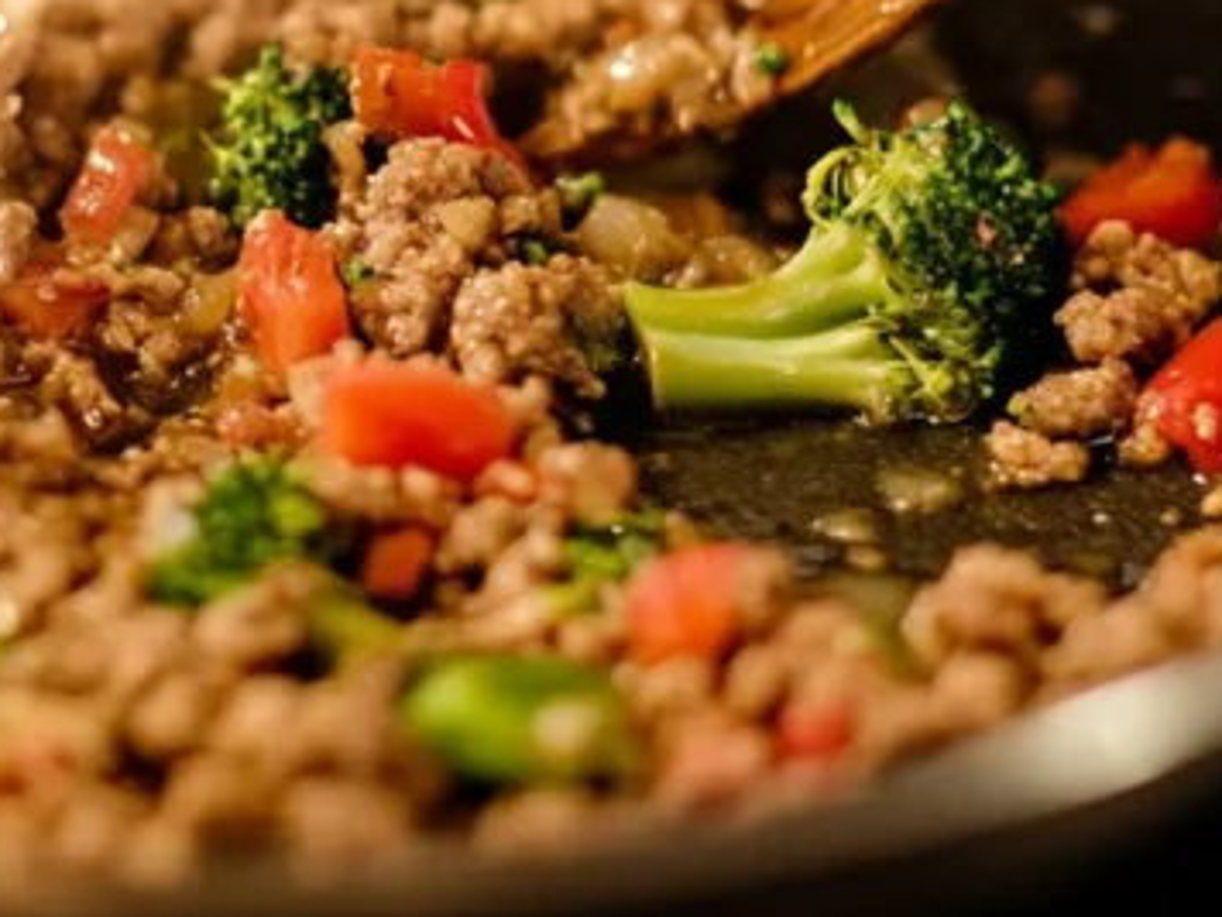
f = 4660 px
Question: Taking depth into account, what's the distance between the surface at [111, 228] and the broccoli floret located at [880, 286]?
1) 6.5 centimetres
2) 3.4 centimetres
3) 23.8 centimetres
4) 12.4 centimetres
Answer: 1

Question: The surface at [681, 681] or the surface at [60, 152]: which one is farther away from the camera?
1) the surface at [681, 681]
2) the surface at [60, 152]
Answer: 2

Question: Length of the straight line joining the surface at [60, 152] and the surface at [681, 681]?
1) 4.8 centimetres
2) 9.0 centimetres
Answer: 2

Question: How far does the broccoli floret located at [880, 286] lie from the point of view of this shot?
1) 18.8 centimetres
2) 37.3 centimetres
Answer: 2

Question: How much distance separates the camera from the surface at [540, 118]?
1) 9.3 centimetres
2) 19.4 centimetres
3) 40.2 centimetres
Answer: 3

